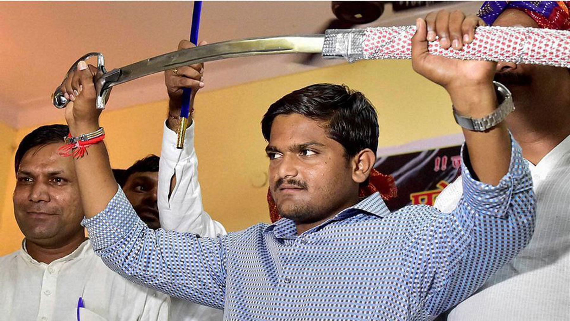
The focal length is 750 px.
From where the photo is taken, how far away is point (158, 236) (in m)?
1.52

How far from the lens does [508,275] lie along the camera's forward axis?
1.30 m

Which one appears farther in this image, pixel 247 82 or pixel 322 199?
pixel 247 82

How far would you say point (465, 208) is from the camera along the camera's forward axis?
3.84ft

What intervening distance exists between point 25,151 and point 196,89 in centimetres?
69

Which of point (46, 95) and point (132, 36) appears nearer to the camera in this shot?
point (132, 36)

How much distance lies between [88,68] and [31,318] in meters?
0.71

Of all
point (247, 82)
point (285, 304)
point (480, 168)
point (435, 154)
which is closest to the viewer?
point (480, 168)

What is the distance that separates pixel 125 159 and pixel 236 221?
2.69 feet

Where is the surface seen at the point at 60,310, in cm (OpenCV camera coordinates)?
(-55, 37, 184)

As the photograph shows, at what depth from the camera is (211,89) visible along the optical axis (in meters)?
3.79

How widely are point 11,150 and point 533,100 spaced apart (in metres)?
3.53

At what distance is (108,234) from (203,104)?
7.78ft

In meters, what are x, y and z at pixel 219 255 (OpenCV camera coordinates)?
(-0.13, 0.19, 1.52)

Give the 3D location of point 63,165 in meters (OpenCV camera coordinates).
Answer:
(-0.58, 0.01, 1.97)

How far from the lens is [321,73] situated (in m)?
3.46

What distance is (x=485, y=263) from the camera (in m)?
1.19

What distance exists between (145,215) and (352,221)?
3.44 feet

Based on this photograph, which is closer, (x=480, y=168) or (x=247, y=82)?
(x=480, y=168)

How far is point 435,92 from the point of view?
125 inches

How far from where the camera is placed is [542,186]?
1.36 metres

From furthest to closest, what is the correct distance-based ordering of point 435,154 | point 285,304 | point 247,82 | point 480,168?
point 247,82 → point 435,154 → point 285,304 → point 480,168

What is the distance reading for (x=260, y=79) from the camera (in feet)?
12.0
